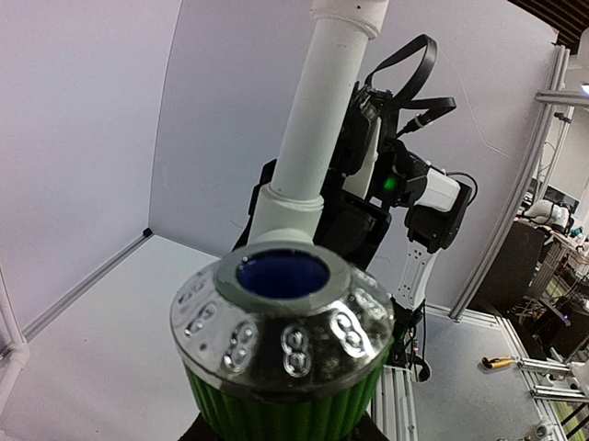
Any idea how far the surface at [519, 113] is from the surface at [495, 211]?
~11.3 in.
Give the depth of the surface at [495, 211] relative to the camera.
~29.9 in.
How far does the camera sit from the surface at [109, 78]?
~22.7 in.
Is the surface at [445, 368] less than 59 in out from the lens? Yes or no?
Yes.
